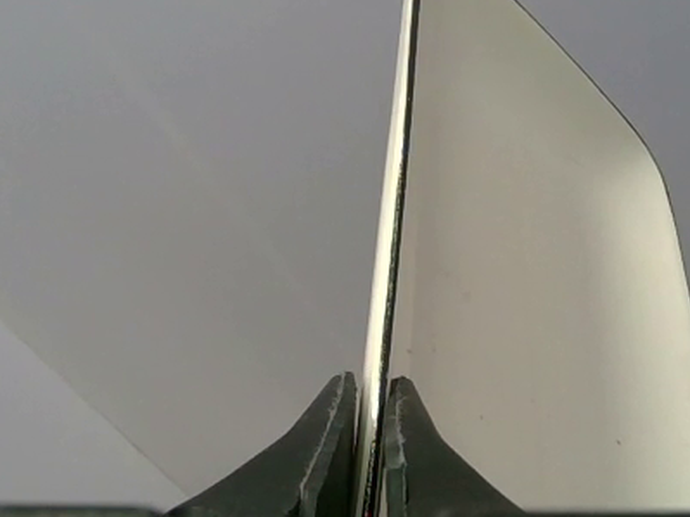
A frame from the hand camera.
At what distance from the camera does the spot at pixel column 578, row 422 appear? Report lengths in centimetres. 21.7 cm
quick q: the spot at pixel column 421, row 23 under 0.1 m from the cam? no
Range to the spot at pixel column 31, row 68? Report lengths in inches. 22.2 in
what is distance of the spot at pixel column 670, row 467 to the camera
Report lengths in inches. 9.0 in
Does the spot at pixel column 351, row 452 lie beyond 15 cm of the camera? no
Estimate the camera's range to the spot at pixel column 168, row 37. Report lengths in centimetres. 50.2 cm
